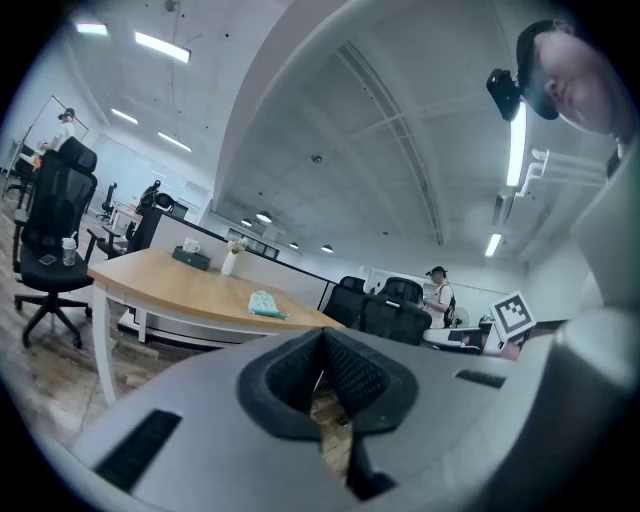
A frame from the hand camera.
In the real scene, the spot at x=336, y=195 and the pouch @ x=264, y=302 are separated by 4.14m, point to point.
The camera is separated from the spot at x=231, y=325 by 0.46m.
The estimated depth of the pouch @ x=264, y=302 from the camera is 0.65m.
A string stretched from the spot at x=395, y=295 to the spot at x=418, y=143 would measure 2.43m.
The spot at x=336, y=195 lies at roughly 4.23m from the camera.
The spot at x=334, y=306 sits 1.73m from the camera.
